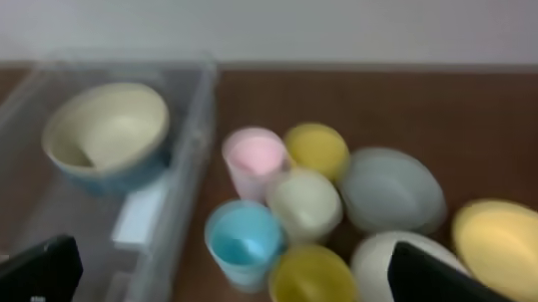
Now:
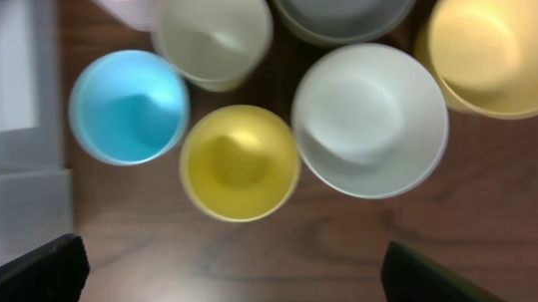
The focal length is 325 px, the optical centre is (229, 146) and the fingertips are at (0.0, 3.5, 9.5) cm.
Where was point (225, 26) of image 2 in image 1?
[308, 208]
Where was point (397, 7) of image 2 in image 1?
[426, 214]
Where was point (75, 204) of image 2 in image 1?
out of view
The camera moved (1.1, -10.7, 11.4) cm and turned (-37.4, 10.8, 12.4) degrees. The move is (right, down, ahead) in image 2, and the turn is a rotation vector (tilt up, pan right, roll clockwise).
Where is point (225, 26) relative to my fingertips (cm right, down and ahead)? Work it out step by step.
Match in image 1: (308, 208)
Lens distortion: small
Corrected for the turn = (308, 208) rotated by (37.4, -10.8, -12.4) degrees = (236, -28)
Parallax in y = -28 - 26 = -54 px
Pixels from centre = -28 - 146 = -174 px
Depth = (focal length * move down - pixels from centre * move ahead) / parallax = (325 * (-10.7) - (-174) * 11.4) / (-54) = (-3477.5 - (-1983.6)) / (-54) = -1493.9 / (-54) = 27.7 cm
Right of the camera = (x - centre x) * depth / focal length = (225 - 229) * 27.7 / 325 = -0.3 cm
Down from the camera = (y - centre y) * depth / focal length = (26 - 146) * 27.7 / 325 = -10.2 cm
From the fingertips = (right, down, depth) - fingertips = (-0.3, -10.2, 27.7) - (0.0, 3.5, 9.5) = (-0.3, -13.7, 18.2) cm
Between the fingers? no
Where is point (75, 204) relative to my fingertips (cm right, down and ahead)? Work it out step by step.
Match in image 1: out of view, so can't triangulate
Estimated depth: about 29.6 cm
Right of the camera: about -14.2 cm
Down from the camera: about 5.4 cm
From the fingertips = (right, down, depth) - fingertips = (-14.2, 5.4, 29.6) - (0.0, 3.5, 9.5) = (-14.2, 1.9, 20.1) cm
Between the fingers? no
